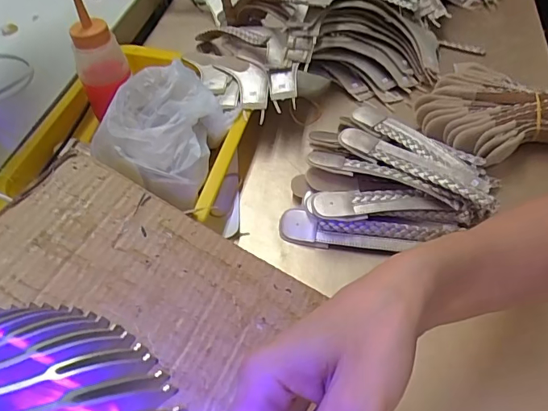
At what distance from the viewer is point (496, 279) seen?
26.9 centimetres

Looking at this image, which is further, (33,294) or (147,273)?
(147,273)

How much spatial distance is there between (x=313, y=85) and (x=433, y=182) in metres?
0.208

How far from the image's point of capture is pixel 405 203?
0.406 m

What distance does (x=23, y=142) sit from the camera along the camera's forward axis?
442mm

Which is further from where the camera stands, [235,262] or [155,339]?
[235,262]

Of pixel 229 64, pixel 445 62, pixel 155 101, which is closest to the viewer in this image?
pixel 155 101

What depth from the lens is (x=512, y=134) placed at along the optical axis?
450 millimetres

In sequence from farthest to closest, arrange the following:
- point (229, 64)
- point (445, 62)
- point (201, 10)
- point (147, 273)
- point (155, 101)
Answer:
point (201, 10) → point (445, 62) → point (229, 64) → point (155, 101) → point (147, 273)

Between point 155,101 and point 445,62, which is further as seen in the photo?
point 445,62

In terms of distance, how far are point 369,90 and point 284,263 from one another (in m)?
0.254

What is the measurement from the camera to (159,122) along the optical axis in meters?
0.404

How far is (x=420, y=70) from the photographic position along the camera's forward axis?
0.553 m

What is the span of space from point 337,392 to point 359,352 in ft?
0.061

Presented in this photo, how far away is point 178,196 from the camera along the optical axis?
1.308ft

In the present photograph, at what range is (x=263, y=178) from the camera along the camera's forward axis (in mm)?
464

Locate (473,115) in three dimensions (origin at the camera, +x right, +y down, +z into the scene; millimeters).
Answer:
(206, -93, 472)

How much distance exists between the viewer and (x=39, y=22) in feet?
1.910

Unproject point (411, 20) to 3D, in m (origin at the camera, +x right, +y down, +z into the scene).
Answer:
(0.179, -0.241, 0.596)

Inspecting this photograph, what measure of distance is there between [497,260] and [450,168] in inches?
6.75

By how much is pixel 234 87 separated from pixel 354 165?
0.157 metres

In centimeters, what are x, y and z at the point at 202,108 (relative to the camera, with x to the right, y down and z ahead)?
(-6.6, -9.0, 42.5)

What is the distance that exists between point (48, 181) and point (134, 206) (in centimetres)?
6.4
